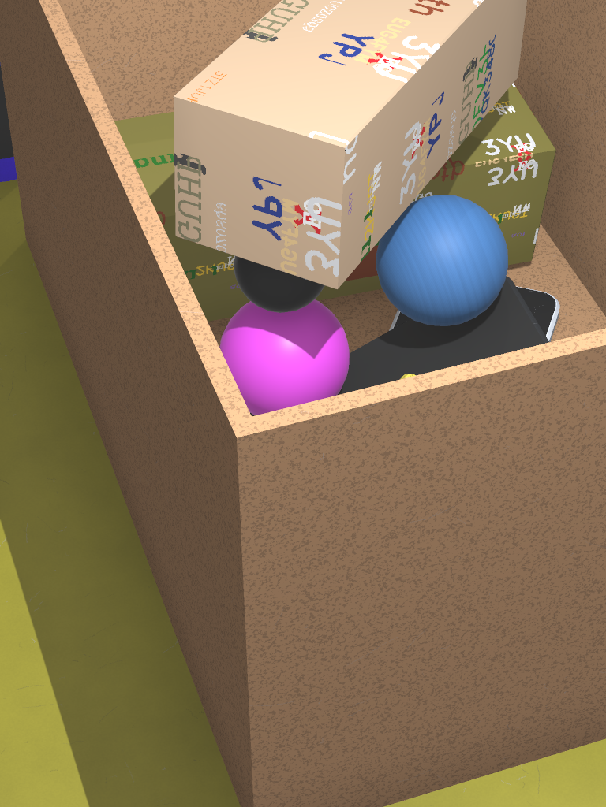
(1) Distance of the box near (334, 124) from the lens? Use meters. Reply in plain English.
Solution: Around 0.688 meters.
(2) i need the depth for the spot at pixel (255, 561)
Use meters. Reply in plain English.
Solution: That's 0.576 meters.
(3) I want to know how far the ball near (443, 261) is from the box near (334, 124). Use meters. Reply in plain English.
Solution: Best guess: 0.099 meters.
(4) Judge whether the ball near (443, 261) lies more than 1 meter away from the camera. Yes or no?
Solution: no
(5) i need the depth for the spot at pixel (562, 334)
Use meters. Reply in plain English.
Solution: Approximately 0.887 meters.
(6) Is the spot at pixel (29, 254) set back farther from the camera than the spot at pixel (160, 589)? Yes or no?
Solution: yes
